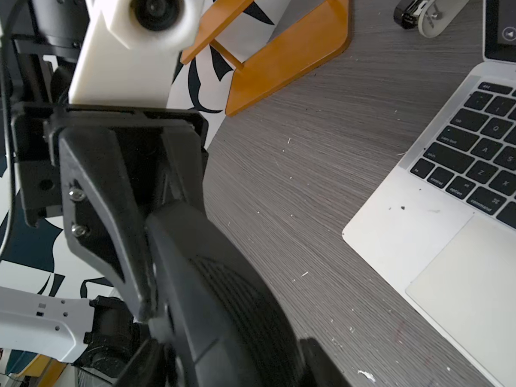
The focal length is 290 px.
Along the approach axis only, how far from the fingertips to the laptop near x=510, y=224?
127 mm
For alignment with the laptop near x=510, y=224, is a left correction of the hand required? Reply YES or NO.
NO
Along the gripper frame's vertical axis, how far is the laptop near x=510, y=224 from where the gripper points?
down by 37 mm
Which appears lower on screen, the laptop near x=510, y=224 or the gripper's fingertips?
the gripper's fingertips
